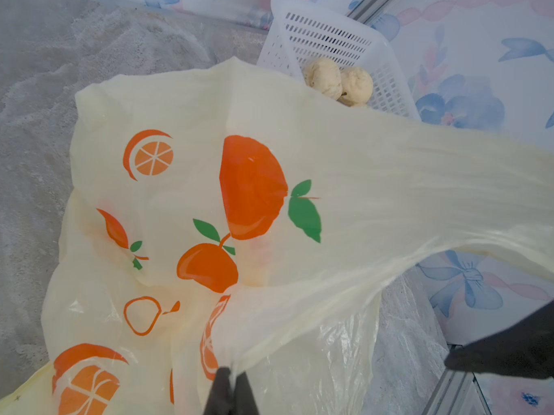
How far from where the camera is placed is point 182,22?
1.321 ft

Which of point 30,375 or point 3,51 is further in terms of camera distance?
point 3,51

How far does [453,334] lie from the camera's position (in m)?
0.697

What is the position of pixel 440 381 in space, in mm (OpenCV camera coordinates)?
(317, 324, 584)

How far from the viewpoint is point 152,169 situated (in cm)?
17.1

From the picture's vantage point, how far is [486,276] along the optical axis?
0.632 meters

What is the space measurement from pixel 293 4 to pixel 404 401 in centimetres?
61.5

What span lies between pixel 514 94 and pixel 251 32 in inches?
18.39

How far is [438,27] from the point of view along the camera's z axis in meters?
0.604

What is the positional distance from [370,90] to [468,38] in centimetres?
17.9

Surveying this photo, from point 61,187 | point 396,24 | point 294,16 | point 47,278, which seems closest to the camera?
point 47,278

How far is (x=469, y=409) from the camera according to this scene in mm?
623

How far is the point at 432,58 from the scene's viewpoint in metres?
0.620

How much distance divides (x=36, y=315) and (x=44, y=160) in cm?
13.4

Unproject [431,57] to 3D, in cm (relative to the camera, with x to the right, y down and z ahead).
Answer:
(29.8, -27.7, 62.1)

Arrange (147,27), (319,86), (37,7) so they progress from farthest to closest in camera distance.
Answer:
1. (319,86)
2. (147,27)
3. (37,7)

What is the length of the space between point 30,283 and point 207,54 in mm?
369

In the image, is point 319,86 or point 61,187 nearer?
point 61,187

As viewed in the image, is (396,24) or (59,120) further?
(396,24)

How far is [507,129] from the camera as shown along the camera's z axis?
57.1cm

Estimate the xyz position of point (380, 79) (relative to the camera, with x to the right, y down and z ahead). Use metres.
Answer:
(0.207, -0.248, 0.627)

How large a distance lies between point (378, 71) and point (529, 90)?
0.782 feet

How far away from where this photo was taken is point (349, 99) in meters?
0.584
